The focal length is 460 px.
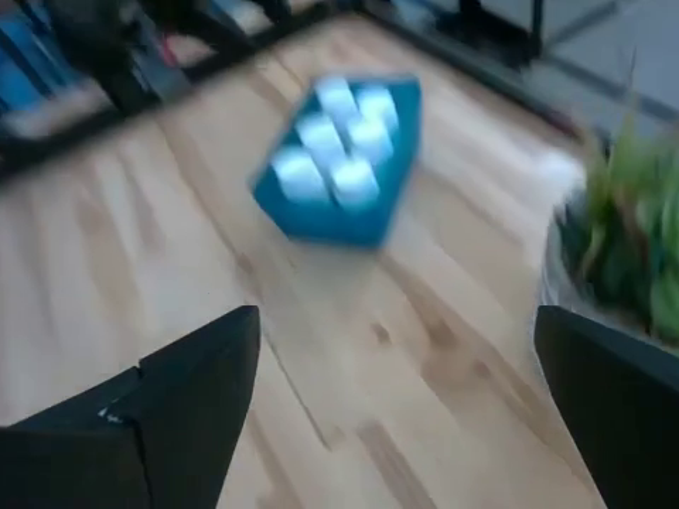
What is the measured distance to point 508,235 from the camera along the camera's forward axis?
40.7 cm

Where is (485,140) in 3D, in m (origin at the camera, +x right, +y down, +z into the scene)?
(0.159, -0.123, 0.488)

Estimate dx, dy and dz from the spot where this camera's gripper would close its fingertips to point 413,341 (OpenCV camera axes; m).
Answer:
(0.044, 0.052, 0.260)

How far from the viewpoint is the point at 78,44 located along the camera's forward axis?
0.60m

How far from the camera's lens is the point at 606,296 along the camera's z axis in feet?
0.69

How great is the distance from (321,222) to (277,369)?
13.3 cm

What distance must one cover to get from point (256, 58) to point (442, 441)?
2.072 ft

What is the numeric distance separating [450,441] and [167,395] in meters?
0.29

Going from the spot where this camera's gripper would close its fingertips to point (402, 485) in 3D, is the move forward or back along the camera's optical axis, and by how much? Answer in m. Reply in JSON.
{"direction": "forward", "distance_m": 0.198}

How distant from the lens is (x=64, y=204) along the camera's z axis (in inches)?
23.81

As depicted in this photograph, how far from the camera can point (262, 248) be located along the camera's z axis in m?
0.47

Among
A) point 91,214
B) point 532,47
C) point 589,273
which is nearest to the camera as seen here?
point 589,273

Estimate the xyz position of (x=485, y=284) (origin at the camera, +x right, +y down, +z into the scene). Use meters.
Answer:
(0.124, 0.026, 0.383)

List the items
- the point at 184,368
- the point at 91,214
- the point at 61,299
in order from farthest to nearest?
1. the point at 91,214
2. the point at 61,299
3. the point at 184,368

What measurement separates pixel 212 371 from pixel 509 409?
0.29 m

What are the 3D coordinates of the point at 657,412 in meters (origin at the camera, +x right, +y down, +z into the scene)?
(0.049, 0.024, 0.068)

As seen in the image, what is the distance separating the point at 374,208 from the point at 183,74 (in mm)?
467

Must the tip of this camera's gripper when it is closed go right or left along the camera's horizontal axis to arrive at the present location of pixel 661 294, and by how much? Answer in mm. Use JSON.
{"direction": "right", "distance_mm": 124}

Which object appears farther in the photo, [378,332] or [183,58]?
[183,58]

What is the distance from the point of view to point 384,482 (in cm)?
31.1

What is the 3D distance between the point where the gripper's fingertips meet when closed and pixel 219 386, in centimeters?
4.6

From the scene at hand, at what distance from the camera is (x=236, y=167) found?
0.56 metres

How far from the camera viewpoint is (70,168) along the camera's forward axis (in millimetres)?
652

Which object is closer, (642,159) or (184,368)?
(184,368)

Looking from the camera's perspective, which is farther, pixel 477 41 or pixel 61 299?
pixel 477 41

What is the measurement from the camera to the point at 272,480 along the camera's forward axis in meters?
0.33

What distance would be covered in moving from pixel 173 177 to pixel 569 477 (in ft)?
1.71
